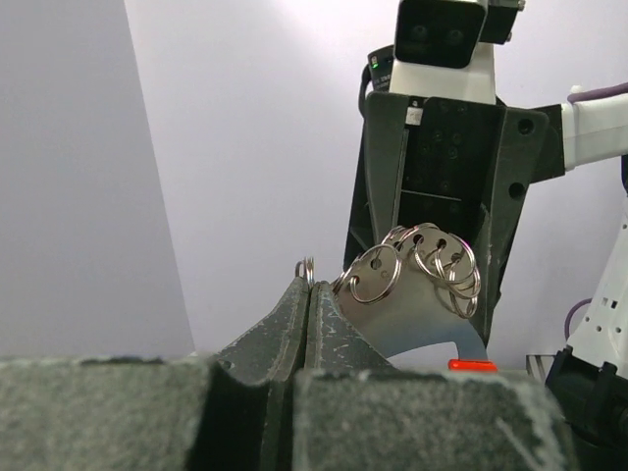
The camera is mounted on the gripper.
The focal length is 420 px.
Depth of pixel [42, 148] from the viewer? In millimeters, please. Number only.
688
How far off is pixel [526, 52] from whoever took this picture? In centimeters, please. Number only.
64.1
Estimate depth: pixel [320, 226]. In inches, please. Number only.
32.5
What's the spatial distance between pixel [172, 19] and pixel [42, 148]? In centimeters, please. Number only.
36.2
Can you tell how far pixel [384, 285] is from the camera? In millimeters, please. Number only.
154
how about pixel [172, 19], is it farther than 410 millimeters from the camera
Yes
